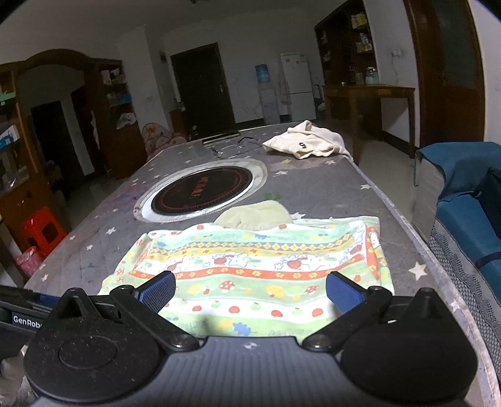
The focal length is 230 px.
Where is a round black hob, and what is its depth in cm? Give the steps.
Location: (202, 190)
Opposite edges: (151, 206), (252, 174)
Span in pixels = sqrt((252 - 151)^2 + (206 - 174)^2) = 106 px
Physical span: about 23.6 cm
Distance from the camera = focal length * physical span / span in pixels = 230 * 23.6 / 106 = 51.2 cm
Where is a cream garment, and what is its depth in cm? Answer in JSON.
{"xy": [305, 140], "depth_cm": 54.8}
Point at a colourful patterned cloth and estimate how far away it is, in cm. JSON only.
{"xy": [240, 283], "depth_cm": 20.6}
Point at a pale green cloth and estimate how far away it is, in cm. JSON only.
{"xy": [265, 215], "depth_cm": 31.2}
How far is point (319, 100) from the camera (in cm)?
410.0
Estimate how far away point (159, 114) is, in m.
3.733
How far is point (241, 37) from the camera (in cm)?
365.7
